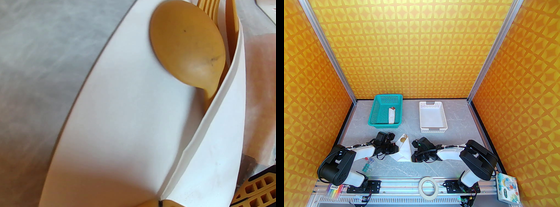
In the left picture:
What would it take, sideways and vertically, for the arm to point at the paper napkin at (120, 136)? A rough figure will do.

0.01 metres left, 0.04 metres up

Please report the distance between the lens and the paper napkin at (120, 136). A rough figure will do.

around 0.07 metres

